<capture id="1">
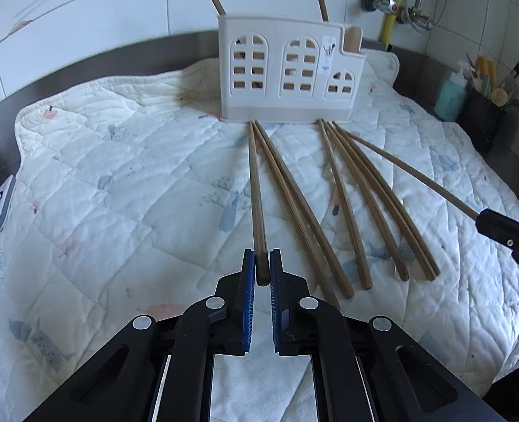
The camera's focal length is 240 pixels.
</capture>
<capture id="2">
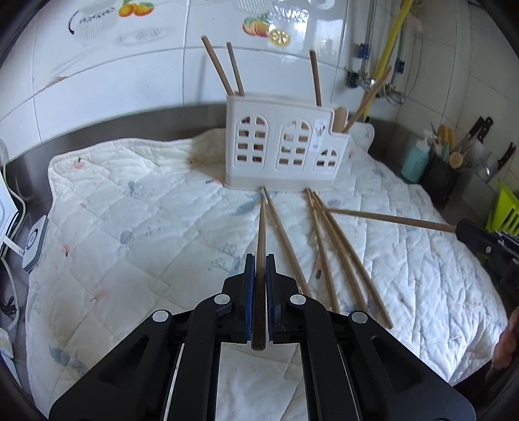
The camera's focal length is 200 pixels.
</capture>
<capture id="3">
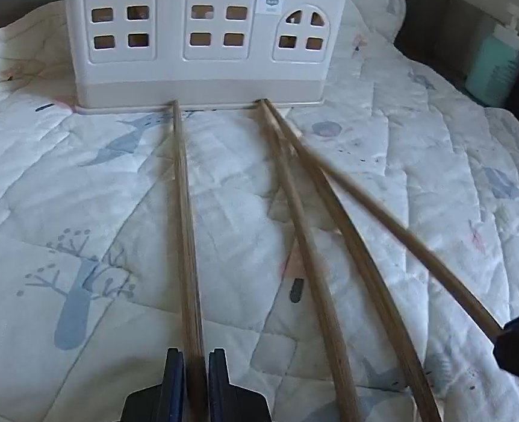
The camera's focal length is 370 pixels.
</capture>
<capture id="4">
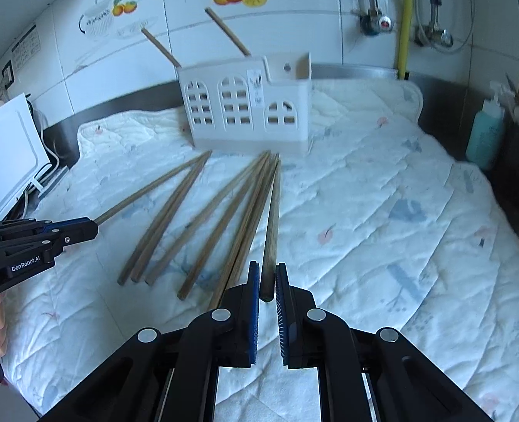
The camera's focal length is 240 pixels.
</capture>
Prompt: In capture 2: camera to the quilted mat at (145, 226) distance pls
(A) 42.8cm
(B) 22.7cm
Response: (B) 22.7cm

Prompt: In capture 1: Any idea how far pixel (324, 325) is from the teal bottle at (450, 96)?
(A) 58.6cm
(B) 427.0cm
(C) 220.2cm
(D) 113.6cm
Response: (A) 58.6cm

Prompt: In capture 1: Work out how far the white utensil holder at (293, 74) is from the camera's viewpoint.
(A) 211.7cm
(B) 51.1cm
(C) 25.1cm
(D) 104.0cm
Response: (C) 25.1cm

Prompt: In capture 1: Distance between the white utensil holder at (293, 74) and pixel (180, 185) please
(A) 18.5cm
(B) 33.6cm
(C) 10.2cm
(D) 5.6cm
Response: (A) 18.5cm

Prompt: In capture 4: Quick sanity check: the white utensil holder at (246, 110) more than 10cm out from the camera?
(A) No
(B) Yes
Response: (B) Yes

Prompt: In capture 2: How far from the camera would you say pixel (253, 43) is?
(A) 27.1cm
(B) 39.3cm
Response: (A) 27.1cm

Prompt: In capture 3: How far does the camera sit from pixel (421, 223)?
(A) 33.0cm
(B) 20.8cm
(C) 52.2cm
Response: (B) 20.8cm

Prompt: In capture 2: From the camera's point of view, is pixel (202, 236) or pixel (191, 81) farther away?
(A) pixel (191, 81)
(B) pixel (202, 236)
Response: (A) pixel (191, 81)

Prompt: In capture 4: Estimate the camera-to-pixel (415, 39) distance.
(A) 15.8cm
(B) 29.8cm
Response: (B) 29.8cm

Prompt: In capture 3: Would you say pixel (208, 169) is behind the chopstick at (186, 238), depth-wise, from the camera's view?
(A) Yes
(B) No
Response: (A) Yes

